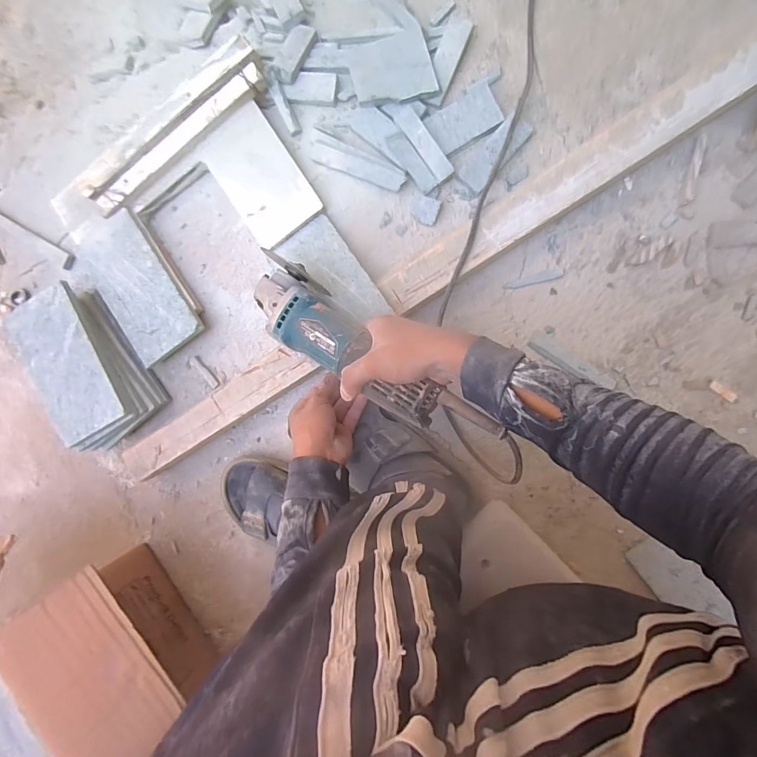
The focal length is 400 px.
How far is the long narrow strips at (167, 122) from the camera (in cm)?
53.8
